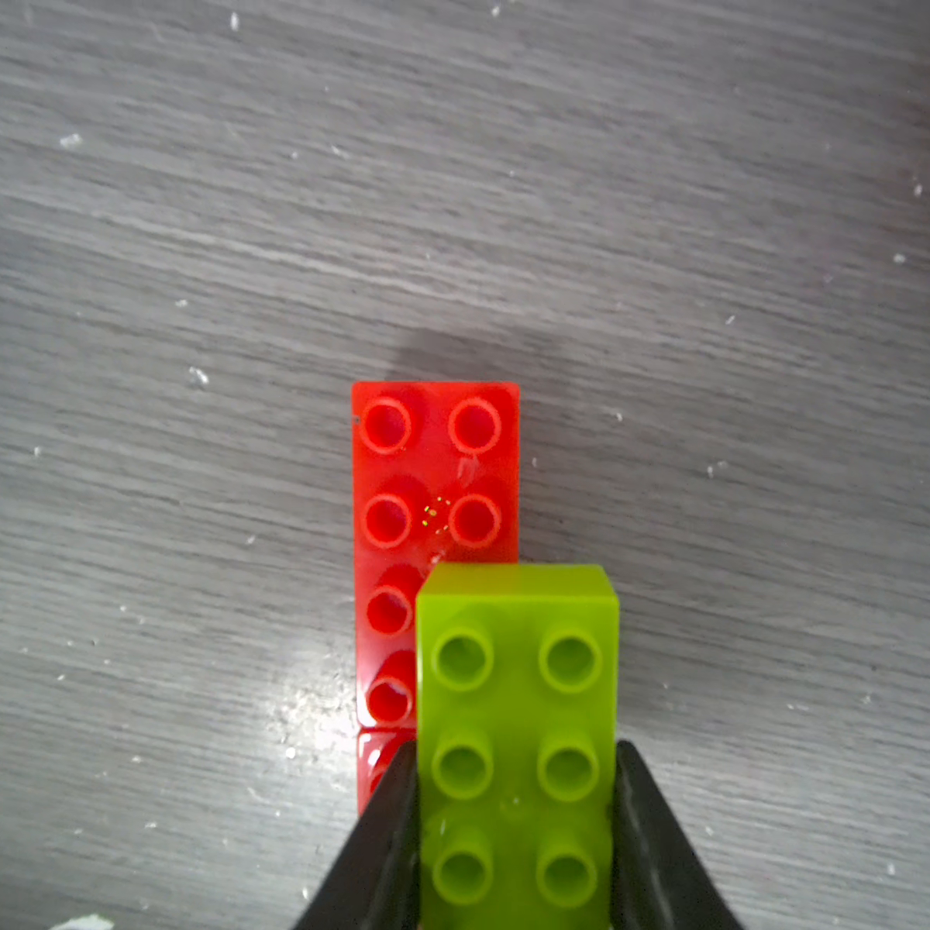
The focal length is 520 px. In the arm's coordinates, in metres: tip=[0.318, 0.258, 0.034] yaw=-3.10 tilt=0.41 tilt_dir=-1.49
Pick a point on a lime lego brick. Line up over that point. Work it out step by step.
Lime lego brick: at (517, 709)
Going straight down, the gripper lands at: (524, 765)
Error right in the image: about -0.001 m
Error up in the image: about 0.018 m
Image right, in the arm's axes = (cos(yaw), sin(yaw)) = (cos(-3.10), sin(-3.10)) = (-0.999, -0.042)
Image up, in the arm's axes = (-sin(yaw), cos(yaw)) = (0.042, -0.999)
Move = error right * image right + error up * image up = -0.001 * (-0.999, -0.042) + 0.018 * (0.042, -0.999) = (0.002, -0.018) m
New position = tip + move = (0.318, 0.258) + (0.002, -0.018) = (0.320, 0.240) m
Distance to move = sqrt(0.002^2 + (-0.018)^2) = 0.018 m
Lined up already (within 0.02 m)? 0.018 < 0.02, so yes
